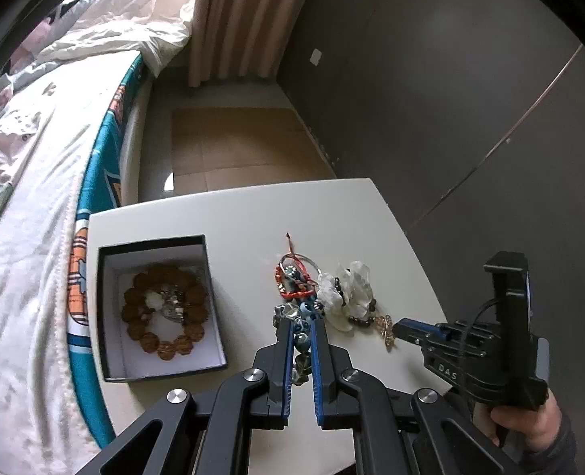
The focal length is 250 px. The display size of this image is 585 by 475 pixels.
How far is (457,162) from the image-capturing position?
56.4 centimetres

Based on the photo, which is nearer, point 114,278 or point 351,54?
point 114,278

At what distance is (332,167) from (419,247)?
1.862 ft

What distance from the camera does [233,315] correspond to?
0.24 metres

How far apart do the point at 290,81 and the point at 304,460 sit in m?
1.68

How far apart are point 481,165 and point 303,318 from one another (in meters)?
0.66

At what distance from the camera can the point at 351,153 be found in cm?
98.7

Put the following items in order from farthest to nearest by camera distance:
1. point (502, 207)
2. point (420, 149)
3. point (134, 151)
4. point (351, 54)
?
point (351, 54) > point (420, 149) > point (134, 151) > point (502, 207)

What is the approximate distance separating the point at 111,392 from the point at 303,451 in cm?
19.7

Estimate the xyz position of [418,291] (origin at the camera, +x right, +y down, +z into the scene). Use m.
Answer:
(0.181, 0.075, 0.318)

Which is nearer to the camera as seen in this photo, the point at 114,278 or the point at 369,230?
the point at 114,278

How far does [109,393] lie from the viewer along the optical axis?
0.493ft

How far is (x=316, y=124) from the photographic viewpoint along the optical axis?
1182 mm

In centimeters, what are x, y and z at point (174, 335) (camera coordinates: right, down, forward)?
(-11.3, 8.9, 20.1)

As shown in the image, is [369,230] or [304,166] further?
[304,166]

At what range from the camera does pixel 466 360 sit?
0.15 m

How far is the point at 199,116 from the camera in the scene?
42.81 inches

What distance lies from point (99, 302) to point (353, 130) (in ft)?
3.35

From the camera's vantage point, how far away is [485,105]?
17.25 inches

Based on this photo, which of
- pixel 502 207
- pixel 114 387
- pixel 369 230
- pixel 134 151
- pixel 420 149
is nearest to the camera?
pixel 114 387

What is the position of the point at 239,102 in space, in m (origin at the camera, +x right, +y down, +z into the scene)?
(-0.301, -0.779, 1.246)

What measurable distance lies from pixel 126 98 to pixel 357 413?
0.76m

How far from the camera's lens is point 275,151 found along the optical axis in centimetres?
107.5
